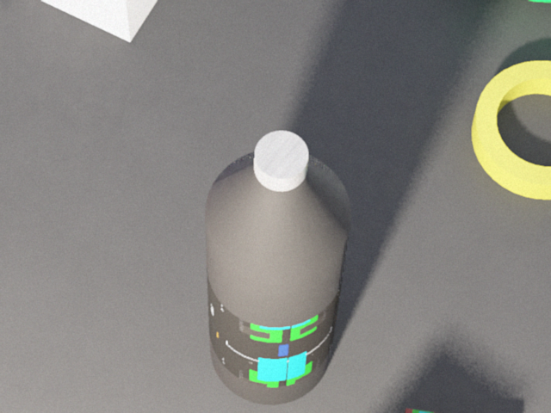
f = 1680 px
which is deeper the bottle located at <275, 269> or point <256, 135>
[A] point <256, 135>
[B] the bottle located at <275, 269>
[A] point <256, 135>
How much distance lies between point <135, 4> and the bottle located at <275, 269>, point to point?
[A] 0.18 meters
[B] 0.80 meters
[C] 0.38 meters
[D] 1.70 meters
[C] 0.38 meters
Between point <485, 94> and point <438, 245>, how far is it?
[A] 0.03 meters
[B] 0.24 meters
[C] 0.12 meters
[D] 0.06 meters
[C] 0.12 meters
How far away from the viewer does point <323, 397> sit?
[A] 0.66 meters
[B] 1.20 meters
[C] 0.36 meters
[B] 1.20 meters
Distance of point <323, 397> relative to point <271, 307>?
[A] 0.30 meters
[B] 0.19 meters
[B] 0.19 meters
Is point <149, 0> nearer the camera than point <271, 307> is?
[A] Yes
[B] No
[B] No
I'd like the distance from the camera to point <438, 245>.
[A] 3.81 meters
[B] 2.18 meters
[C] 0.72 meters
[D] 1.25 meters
[D] 1.25 meters
